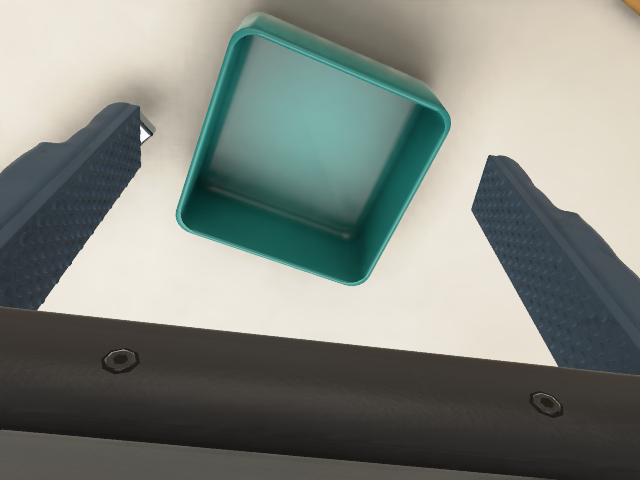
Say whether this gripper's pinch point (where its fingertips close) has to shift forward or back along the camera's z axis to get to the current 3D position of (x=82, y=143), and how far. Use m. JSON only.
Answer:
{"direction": "back", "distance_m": 0.050}

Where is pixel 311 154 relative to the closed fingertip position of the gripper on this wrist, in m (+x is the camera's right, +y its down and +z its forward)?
(-0.003, -0.017, 0.094)

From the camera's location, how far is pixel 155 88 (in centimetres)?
28.3

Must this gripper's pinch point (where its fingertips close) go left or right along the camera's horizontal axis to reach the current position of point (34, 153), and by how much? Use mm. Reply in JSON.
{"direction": "left", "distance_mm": 74}

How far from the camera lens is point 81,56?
10.82 inches

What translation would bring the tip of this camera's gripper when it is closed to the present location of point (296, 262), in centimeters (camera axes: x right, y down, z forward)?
(-1.0, 4.2, 7.6)

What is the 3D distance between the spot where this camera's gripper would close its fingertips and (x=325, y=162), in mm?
97

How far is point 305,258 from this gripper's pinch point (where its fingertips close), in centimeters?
9.2

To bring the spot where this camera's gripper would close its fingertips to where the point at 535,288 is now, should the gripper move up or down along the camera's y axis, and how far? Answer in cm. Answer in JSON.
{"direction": "down", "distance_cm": 4.4}

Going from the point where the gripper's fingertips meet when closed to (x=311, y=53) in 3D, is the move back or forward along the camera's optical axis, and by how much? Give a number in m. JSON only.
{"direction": "forward", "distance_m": 0.022}

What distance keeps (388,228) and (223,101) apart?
10.7cm

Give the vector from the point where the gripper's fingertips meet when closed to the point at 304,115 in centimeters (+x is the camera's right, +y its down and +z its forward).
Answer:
(-0.6, -3.6, 8.3)

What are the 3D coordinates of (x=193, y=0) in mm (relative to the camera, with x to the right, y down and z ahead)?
(-61, -116, 263)

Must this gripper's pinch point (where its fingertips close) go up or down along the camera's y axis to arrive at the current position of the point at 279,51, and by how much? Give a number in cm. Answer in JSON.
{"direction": "up", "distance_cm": 6.4}

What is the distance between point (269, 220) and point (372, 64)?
0.102 metres

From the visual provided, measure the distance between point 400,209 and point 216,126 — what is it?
10.7cm

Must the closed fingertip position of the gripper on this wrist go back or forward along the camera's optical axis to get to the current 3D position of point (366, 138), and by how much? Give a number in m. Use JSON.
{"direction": "forward", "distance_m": 0.090}

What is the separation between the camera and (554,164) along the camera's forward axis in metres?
0.308

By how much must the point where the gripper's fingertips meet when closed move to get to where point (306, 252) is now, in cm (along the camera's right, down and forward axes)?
(-0.5, 3.7, 8.8)

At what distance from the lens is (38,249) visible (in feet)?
0.405
